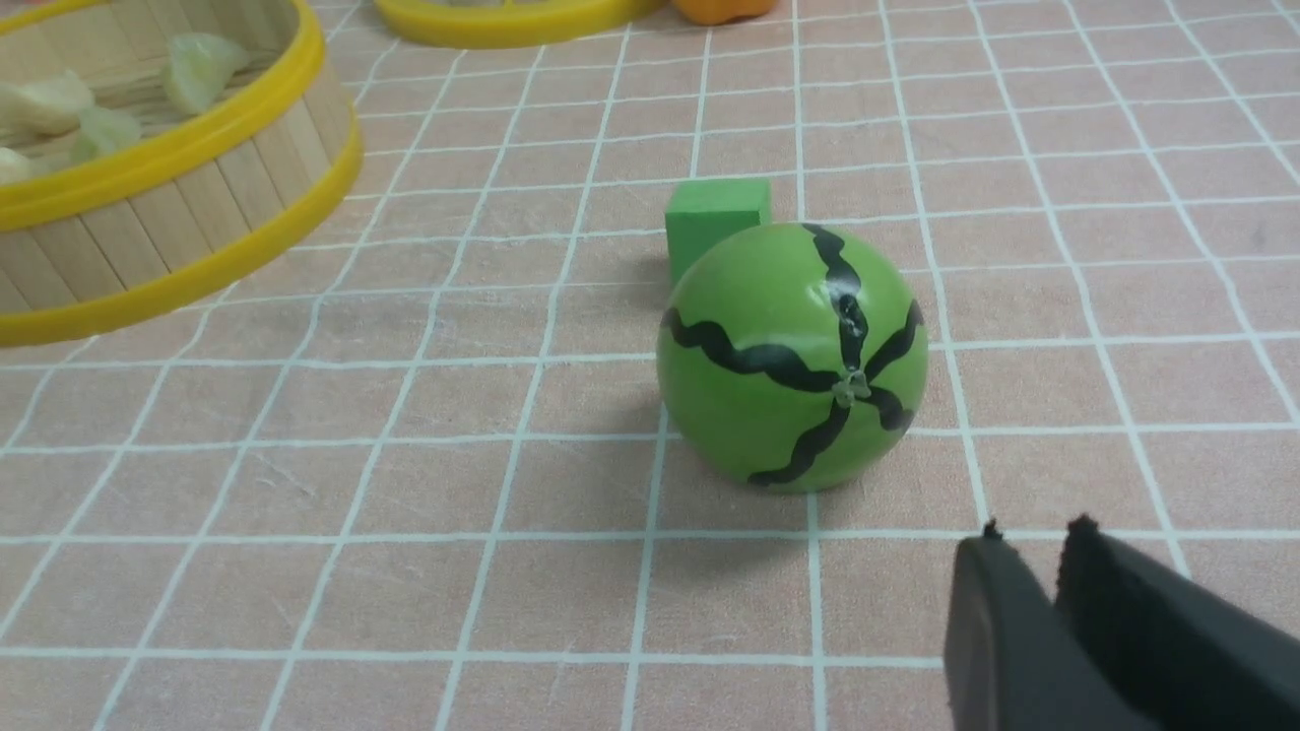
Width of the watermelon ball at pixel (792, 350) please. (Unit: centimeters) 7.3 cm
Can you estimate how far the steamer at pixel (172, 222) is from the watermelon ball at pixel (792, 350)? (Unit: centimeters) 27.9 cm
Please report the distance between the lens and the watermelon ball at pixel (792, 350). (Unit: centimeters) 23.2 cm
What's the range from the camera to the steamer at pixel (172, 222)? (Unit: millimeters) 375 mm
